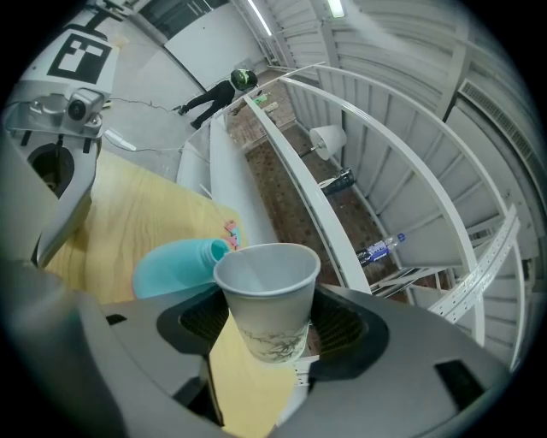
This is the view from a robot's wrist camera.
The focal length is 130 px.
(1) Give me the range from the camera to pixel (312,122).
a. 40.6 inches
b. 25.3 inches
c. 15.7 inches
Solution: a.
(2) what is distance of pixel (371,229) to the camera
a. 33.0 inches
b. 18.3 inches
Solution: a.
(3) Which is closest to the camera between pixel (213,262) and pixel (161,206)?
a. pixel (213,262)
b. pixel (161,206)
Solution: a.
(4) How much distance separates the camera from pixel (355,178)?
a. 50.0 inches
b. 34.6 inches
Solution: b.
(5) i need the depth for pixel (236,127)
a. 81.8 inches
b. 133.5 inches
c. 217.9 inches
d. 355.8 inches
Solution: a.
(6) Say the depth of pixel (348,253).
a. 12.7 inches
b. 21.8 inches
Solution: a.
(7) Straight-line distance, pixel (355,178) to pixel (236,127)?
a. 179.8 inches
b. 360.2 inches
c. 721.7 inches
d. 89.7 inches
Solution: d.
